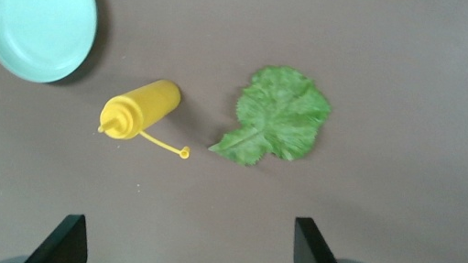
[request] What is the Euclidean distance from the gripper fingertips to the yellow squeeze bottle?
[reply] 22.3 centimeters away.
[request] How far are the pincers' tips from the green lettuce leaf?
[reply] I estimate 31.8 centimeters.
